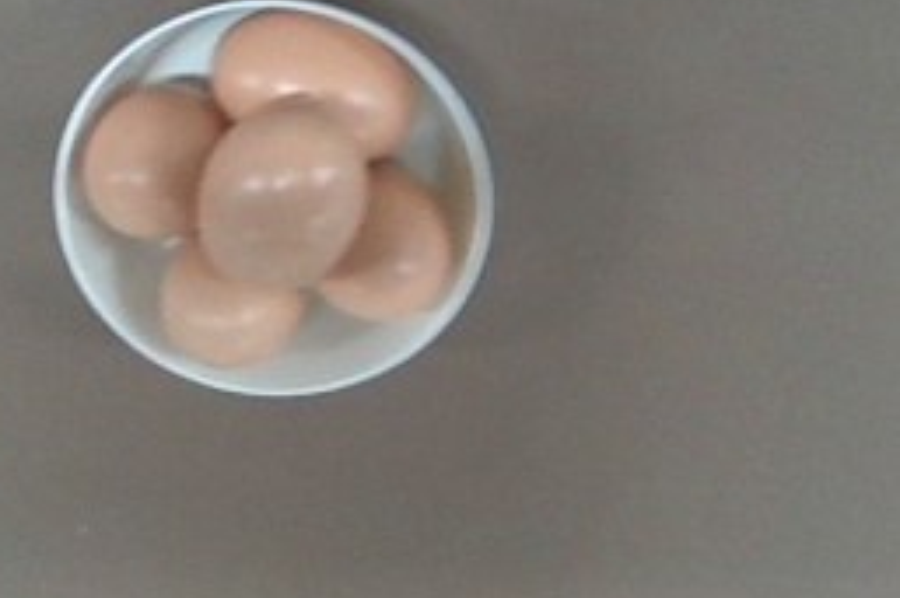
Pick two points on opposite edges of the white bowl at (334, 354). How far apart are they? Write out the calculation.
Physical size ≈ 12.5 cm
Edges: (54, 197), (492, 197)
Size in pixels = 492 − 54 = 438 px
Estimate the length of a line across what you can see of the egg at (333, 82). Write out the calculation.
Physical size ≈ 5.7 cm
Edges: (215, 50), (414, 105)
Size in pixels = √((414 − 215)² + (105 − 50)²) = 206 px
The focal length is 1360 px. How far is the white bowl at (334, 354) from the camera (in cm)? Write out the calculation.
Distance = focal length × physical size ÷ size in pixels = 1360 × 12.5 ÷ 438 = 38.8 cm
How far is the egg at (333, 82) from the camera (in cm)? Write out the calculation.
Distance = focal length × physical size ÷ size in pixels = 1360 × 5.7 ÷ 206 = 37.6 cm
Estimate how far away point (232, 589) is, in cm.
49.1
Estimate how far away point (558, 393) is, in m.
0.452
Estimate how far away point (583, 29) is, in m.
0.401
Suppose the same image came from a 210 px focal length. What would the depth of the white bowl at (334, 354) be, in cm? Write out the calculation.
Distance = focal length × physical size ÷ size in pixels = 210 × 12.5 ÷ 438 = 6.0 cm
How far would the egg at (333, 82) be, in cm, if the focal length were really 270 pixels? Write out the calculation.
Distance = focal length × physical size ÷ size in pixels = 270 × 5.7 ÷ 206 = 7.5 cm
